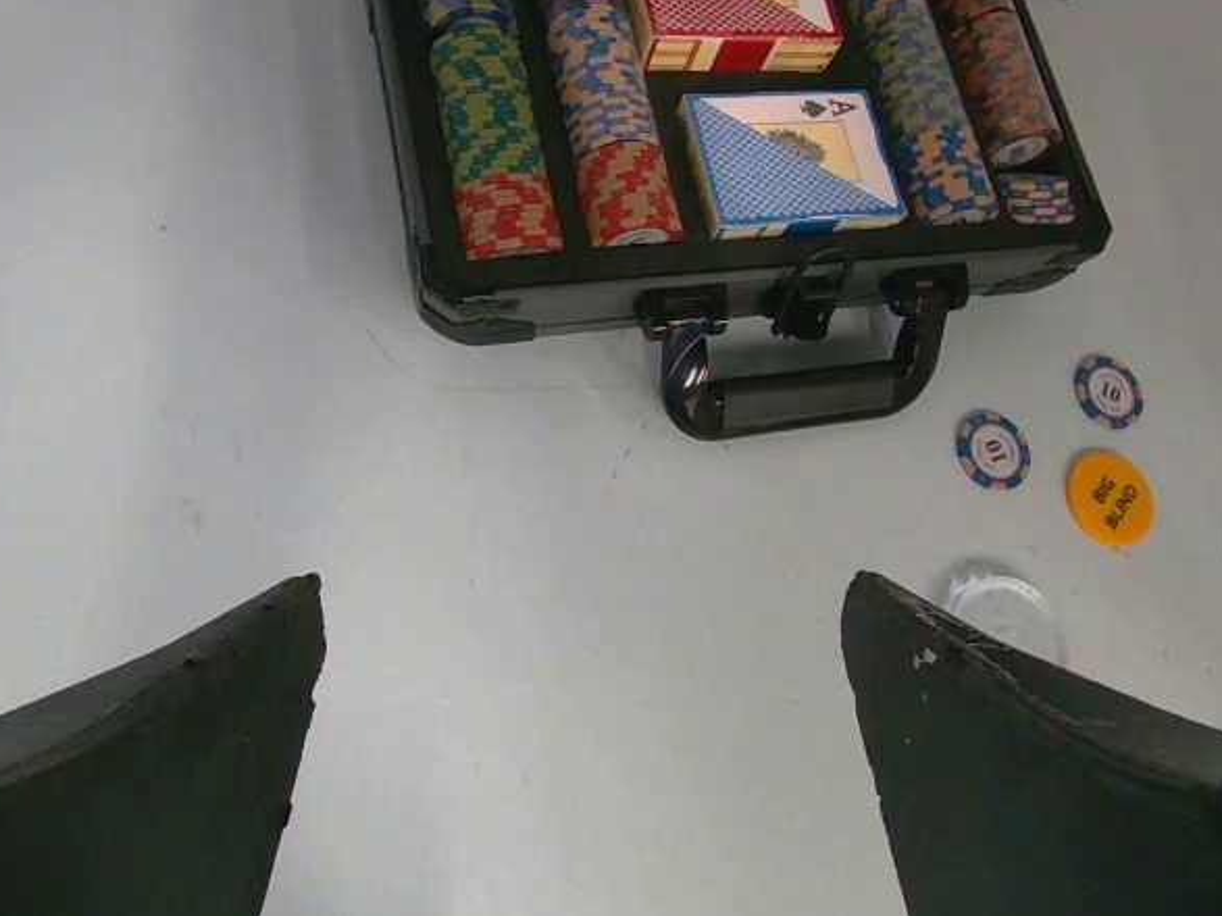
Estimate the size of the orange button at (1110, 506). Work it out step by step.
Actual size ≈ 5.0 cm
Endpoints: (1110, 450), (1110, 546)
Apparent size = 546 - 450 = 96 px
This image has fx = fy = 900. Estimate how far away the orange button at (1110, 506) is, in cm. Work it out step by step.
Distance from the camera = focal length * actual size / apparent size = 900 * 5.0 / 96 = 46.9 cm
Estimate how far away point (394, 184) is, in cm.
40.9
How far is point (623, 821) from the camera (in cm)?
35.6
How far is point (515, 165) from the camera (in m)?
0.35
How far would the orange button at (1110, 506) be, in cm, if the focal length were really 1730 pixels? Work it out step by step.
Distance from the camera = focal length * actual size / apparent size = 1730 * 5.0 / 96 = 90.1 cm
